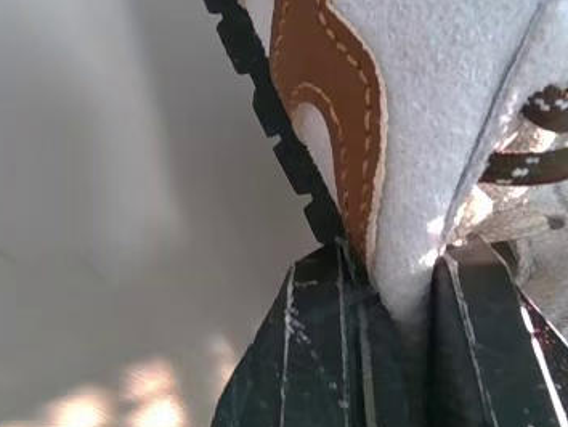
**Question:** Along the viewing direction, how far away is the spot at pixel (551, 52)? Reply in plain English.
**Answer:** Approximately 6.6 centimetres.

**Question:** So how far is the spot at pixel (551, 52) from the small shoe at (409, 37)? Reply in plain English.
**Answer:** They're about 1.6 centimetres apart.

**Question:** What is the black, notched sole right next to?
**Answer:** The black, notched sole is next to the brown stitched patch on the side of the shoe.

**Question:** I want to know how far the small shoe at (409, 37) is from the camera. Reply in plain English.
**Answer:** Roughly 7.2 centimetres from the viewpoint.

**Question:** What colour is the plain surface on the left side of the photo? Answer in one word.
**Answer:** Grey

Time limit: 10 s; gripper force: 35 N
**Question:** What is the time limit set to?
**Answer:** 10 s

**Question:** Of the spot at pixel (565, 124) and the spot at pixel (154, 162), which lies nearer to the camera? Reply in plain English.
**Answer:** The spot at pixel (565, 124) is nearer.

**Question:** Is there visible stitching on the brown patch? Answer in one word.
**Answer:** Yes

